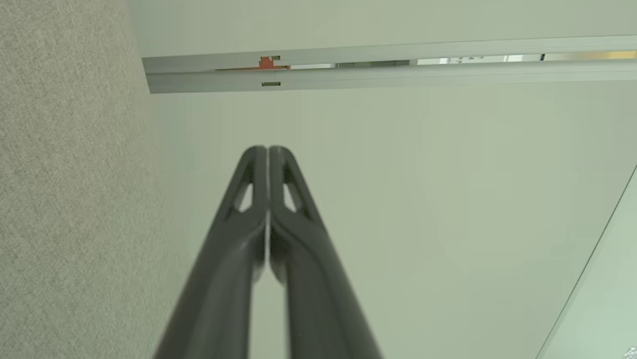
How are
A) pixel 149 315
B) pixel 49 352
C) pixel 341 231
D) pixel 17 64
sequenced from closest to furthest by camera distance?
pixel 17 64 → pixel 49 352 → pixel 149 315 → pixel 341 231

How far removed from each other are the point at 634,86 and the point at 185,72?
0.813m

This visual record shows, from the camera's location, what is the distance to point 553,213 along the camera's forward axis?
97.1 cm

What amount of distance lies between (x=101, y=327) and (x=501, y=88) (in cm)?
73.7

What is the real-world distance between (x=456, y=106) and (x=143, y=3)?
59.4cm

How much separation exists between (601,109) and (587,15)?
0.202 meters

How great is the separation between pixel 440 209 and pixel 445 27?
41.2 cm

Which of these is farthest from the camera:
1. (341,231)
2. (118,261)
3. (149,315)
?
(341,231)

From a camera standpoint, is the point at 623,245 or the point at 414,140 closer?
the point at 414,140

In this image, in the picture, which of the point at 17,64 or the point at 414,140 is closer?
the point at 17,64

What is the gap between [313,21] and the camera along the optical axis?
672 millimetres

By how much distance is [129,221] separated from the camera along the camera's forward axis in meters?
0.340

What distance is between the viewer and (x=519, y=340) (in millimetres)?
1278

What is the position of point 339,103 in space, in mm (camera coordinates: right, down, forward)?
(41, -145, 772)

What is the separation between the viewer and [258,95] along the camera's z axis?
75.3cm

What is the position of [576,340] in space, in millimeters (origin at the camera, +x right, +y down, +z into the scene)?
(735, 455, 1302)

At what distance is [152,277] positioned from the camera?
39.6cm

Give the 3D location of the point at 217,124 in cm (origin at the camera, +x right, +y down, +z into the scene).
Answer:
(-19.8, -11.1, 78.4)

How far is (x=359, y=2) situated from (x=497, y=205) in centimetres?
55.0

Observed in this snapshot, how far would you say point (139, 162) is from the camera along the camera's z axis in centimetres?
36.6

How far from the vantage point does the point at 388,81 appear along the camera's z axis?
74.5 cm

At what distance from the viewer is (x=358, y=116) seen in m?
0.789

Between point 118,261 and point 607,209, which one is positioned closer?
point 118,261
